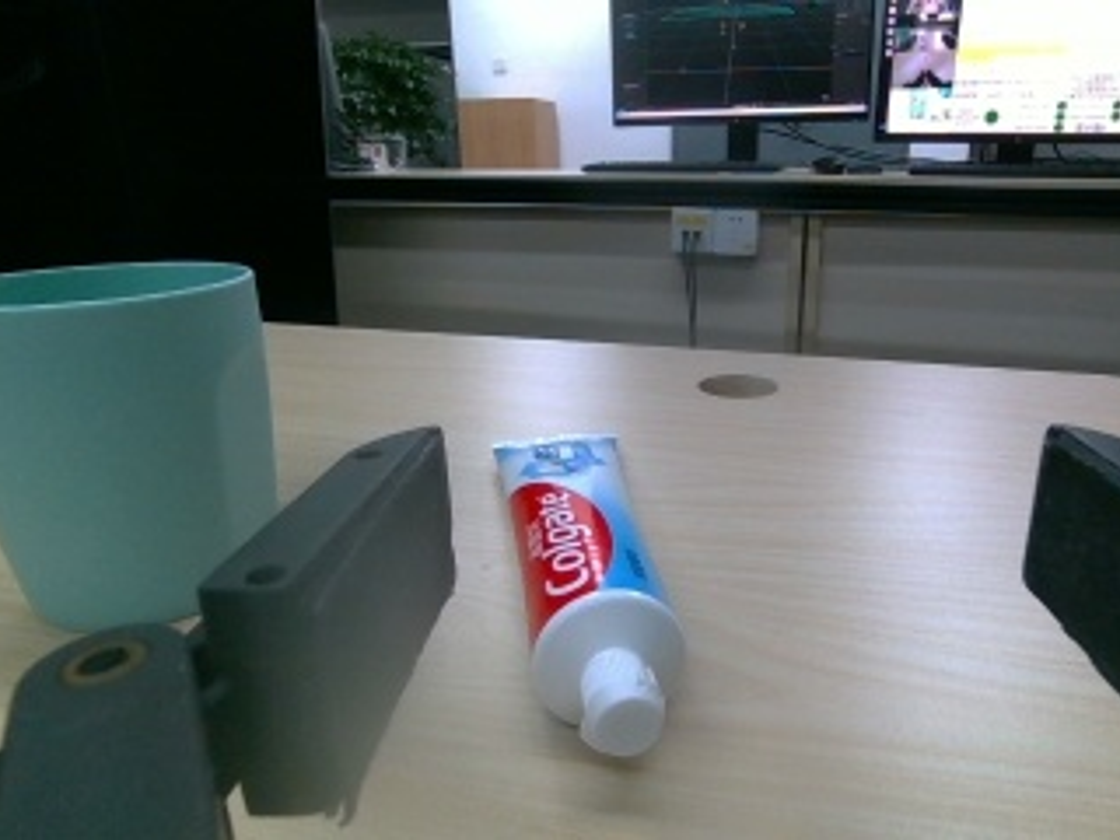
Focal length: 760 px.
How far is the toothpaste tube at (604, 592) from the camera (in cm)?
19.4
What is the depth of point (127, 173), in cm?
102.8
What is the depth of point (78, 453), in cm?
20.4
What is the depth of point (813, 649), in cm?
22.1
